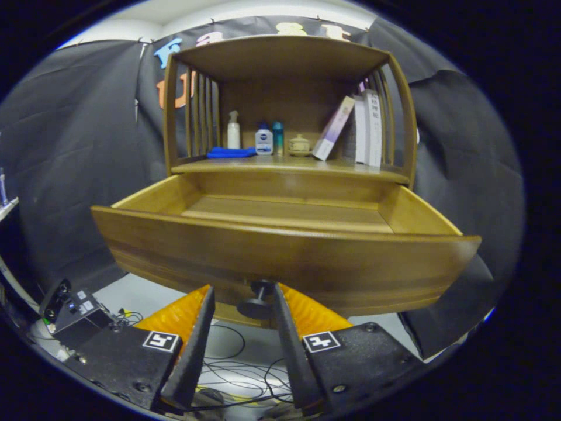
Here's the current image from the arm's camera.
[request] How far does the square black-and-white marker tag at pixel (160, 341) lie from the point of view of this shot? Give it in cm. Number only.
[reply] 4.9
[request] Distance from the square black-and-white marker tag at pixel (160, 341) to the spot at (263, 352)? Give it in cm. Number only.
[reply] 75.1
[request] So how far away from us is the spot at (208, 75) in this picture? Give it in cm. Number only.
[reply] 44.3
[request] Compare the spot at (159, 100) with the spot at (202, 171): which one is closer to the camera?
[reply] spot at (202, 171)
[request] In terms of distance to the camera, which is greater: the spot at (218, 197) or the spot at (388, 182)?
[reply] spot at (218, 197)
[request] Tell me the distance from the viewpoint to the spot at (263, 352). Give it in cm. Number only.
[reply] 53.1
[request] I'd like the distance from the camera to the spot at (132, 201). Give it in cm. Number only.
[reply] 24.2
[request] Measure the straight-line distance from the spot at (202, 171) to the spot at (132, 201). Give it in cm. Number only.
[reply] 16.9
